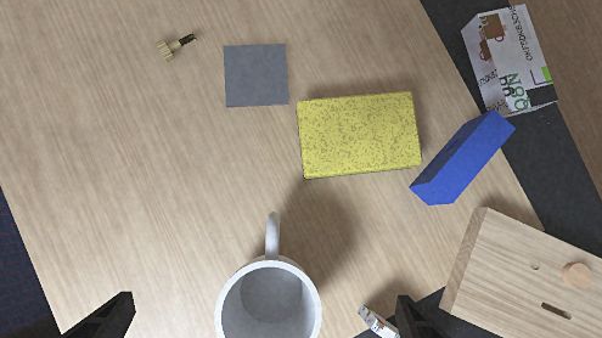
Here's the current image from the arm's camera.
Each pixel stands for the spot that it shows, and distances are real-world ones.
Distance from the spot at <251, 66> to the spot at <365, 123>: 12 cm
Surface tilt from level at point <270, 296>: 0°
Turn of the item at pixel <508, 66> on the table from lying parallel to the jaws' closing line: 74°
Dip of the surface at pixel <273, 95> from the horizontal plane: 0°
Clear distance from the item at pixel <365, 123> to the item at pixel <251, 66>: 1 cm
